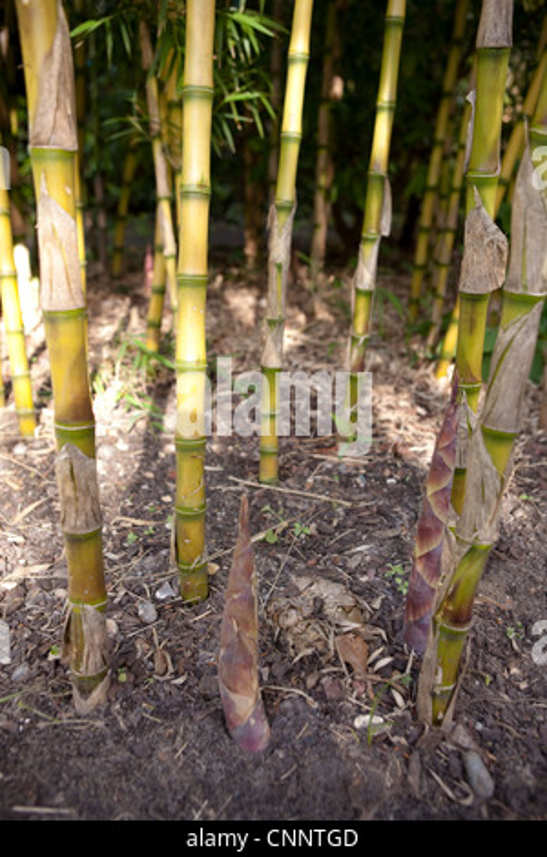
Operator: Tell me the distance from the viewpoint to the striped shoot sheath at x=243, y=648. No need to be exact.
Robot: ~0.91 metres
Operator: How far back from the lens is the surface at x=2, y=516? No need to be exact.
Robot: ~1.27 metres
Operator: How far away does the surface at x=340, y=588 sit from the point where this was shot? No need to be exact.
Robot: ~1.13 metres
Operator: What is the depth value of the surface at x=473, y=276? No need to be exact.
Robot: ~0.91 metres
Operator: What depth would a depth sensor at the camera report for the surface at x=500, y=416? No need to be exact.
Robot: ~0.82 metres
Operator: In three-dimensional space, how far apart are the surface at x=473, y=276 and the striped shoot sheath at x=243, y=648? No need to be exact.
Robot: ~0.42 metres
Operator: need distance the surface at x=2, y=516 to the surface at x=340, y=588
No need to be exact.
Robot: ~0.46 metres
